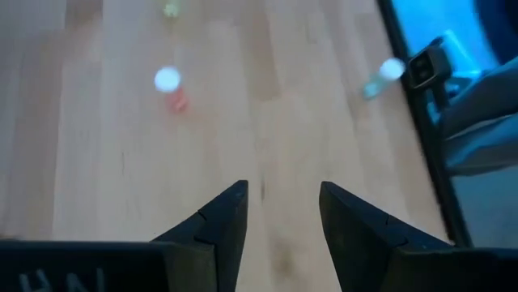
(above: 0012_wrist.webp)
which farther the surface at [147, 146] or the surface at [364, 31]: The surface at [364, 31]
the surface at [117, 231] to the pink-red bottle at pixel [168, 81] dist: 17.9 centimeters
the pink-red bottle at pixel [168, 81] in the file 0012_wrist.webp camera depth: 29.0 centimeters
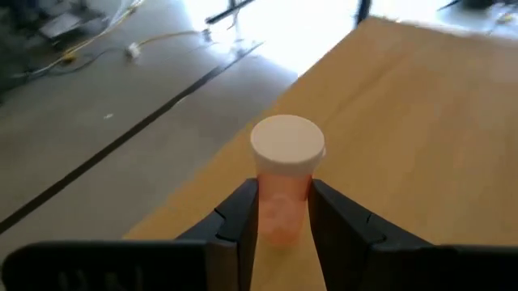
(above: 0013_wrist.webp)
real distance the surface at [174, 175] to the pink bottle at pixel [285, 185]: 135.7 centimeters
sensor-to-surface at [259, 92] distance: 180.6 centimeters
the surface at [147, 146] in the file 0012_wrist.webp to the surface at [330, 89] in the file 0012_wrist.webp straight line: 26.7 centimeters
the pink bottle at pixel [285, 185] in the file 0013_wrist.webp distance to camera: 10.2 centimeters
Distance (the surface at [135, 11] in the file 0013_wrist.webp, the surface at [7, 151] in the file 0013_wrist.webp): 197.0 centimeters
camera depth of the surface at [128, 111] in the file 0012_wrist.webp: 33.6 centimeters
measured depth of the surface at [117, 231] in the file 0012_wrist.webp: 29.7 centimeters
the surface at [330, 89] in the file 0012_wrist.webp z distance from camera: 38.7 centimeters
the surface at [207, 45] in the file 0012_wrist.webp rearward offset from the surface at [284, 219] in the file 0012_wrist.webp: 5.1 centimeters
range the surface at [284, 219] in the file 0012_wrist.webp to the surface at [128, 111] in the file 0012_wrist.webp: 24.2 centimeters
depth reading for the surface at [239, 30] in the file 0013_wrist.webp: 240.9 centimeters
